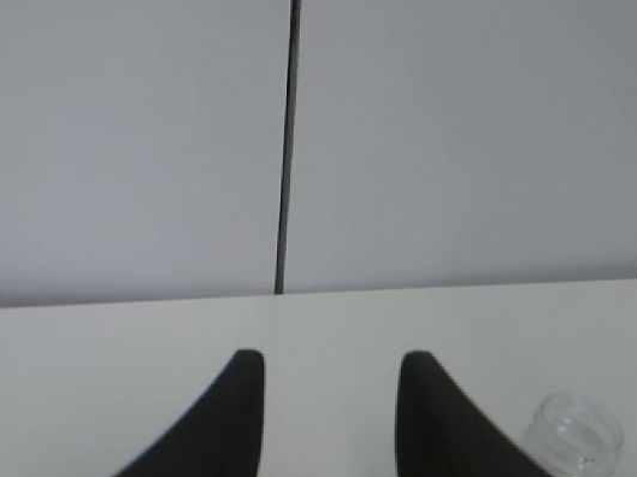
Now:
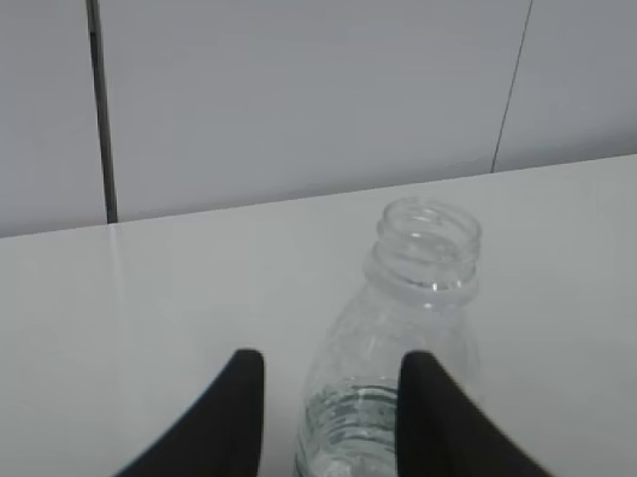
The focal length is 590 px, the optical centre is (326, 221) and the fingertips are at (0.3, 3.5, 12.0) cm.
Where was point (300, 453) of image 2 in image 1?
out of view
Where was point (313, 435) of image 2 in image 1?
out of view
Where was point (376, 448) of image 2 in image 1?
out of view
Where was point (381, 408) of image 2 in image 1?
out of view
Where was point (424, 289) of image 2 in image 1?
[572, 464]
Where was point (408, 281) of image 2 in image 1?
[558, 456]
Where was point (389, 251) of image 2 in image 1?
[543, 431]
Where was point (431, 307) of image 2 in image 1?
out of view
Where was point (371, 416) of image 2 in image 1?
out of view
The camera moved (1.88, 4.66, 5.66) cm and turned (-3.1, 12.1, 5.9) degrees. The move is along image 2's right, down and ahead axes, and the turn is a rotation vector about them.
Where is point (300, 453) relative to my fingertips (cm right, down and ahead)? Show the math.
In image 1: out of view, so can't triangulate
Depth ≈ 19.2 cm
Right of the camera = (x - centre x) × depth / focal length = (300 - 326) × 19.2 / 590 = -0.8 cm
Down from the camera = (y - centre y) × depth / focal length = (453 - 221) × 19.2 / 590 = 7.5 cm
Offset = (right, down, depth) - fingertips = (-0.8, 7.5, 19.2) - (0.3, 3.5, 12.0) = (-1.1, 4.0, 7.2) cm
If I closed now, would that point be between the fingertips? no
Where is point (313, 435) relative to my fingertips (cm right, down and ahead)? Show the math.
In image 1: out of view, so can't triangulate
Depth ≈ 18.9 cm
Right of the camera = (x - centre x) × depth / focal length = (313 - 326) × 18.9 / 590 = -0.4 cm
Down from the camera = (y - centre y) × depth / focal length = (435 - 221) × 18.9 / 590 = 6.9 cm
Offset = (right, down, depth) - fingertips = (-0.4, 6.9, 18.9) - (0.3, 3.5, 12.0) = (-0.7, 3.4, 6.9) cm
If I closed now, would that point be between the fingertips? no
